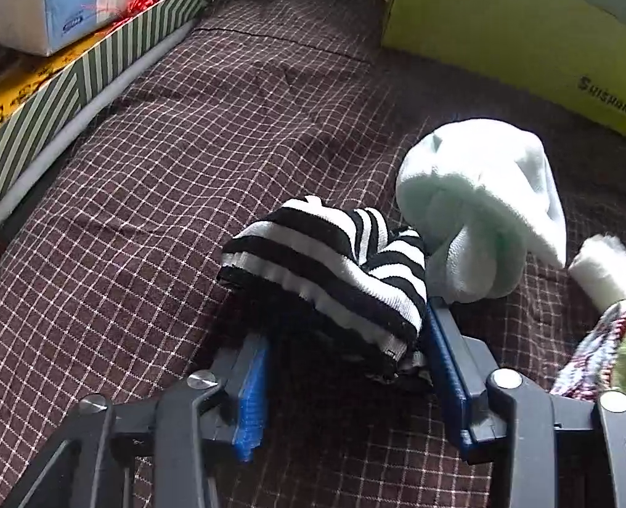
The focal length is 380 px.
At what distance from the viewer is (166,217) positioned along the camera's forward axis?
0.144 metres

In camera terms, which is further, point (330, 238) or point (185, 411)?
point (330, 238)

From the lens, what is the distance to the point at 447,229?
0.119 m

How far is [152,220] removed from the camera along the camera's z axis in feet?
0.466

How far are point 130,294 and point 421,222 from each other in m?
0.106

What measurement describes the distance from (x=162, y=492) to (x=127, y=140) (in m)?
0.160

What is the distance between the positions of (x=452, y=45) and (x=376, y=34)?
61mm

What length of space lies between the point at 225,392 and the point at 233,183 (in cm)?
9.9

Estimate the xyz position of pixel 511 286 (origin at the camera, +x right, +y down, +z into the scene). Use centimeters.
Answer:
(7.5, 1.4, 13.0)

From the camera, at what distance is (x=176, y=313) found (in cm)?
12.4

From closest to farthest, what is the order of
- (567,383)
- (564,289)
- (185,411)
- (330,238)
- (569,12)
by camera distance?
1. (185,411)
2. (330,238)
3. (567,383)
4. (564,289)
5. (569,12)

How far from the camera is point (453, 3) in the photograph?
0.693ft

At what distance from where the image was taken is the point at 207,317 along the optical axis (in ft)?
0.413

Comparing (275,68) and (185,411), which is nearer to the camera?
(185,411)

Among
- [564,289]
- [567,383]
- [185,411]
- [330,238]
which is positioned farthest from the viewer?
[564,289]

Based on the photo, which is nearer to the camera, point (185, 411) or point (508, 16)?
point (185, 411)

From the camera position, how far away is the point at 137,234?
0.137 m

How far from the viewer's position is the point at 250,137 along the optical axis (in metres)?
0.174

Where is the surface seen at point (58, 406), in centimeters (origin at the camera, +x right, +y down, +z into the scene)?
(-8.6, 5.3, 9.8)

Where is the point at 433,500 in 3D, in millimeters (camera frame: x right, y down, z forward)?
(37, 84, 103)

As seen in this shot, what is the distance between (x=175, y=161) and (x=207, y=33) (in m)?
0.135

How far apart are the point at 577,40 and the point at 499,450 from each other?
0.958 ft

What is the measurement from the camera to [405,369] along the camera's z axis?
0.105 m
